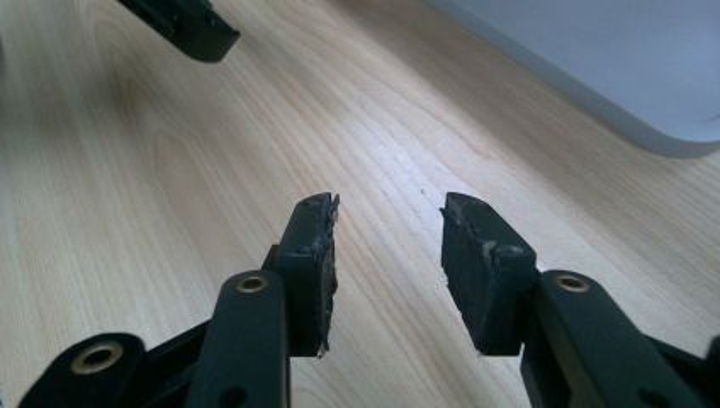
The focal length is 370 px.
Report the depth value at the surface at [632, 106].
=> About 15.6 cm from the camera.
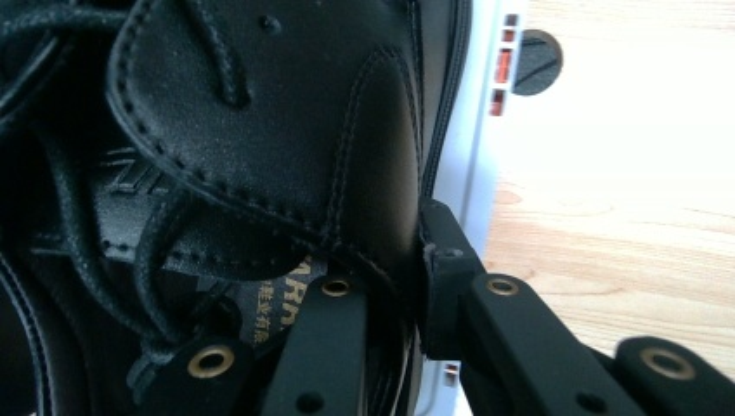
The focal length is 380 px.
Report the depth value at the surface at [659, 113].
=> About 27.1 cm from the camera.
